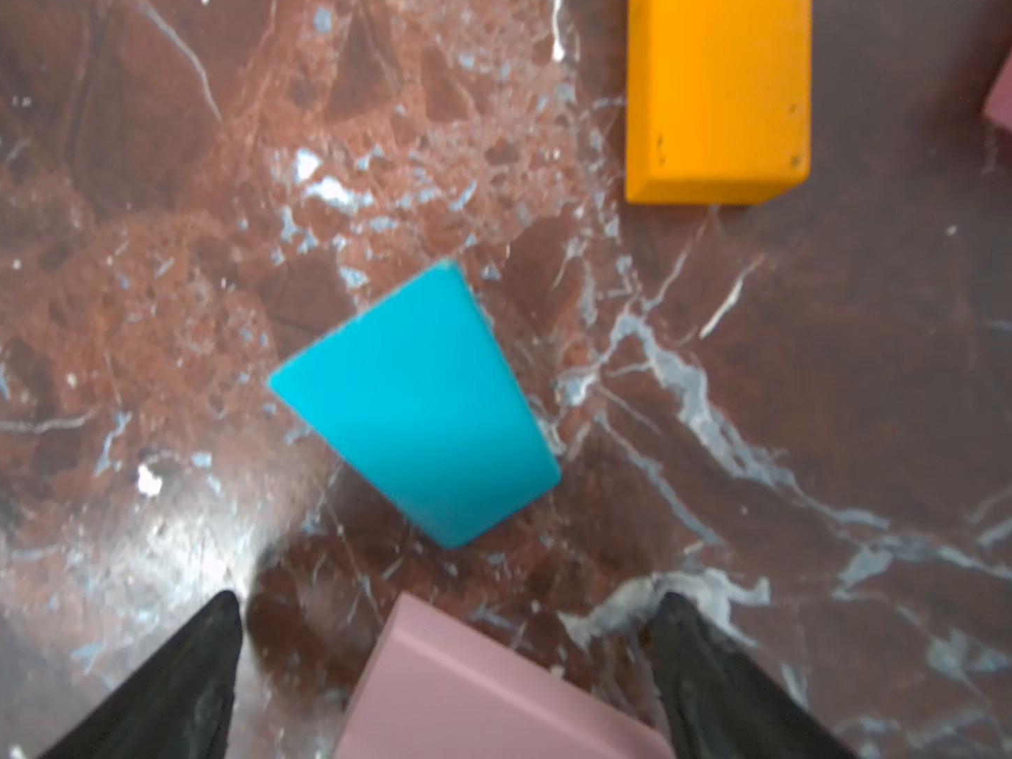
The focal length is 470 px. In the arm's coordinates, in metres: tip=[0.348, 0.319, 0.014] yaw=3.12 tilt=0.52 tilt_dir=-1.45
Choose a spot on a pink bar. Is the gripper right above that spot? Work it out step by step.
Pink bar: at (451, 696)
Going straight down, the gripper lands at: (436, 614)
Error right in the image ≈ 0.004 m
Error up in the image ≈ -0.010 m
Image right, in the arm's axes = (cos(yaw), sin(yaw)) = (cos(3.12), sin(3.12)) = (-1.000, 0.022)
Image up, in the arm's axes = (-sin(yaw), cos(yaw)) = (-0.022, -1.000)
Move = error right × image right + error up × image up = 0.004 × (-1.000, 0.022) + (-0.010) × (-0.022, -1.000) = (-0.004, 0.010) m
New position = tip + move = (0.348, 0.319) + (-0.004, 0.010) = (0.344, 0.329) m
Length of the move = √((-0.004)² + 0.010²) = 0.011 m
Lined up (within 0.02 m)? 0.011 < 0.02, so yes
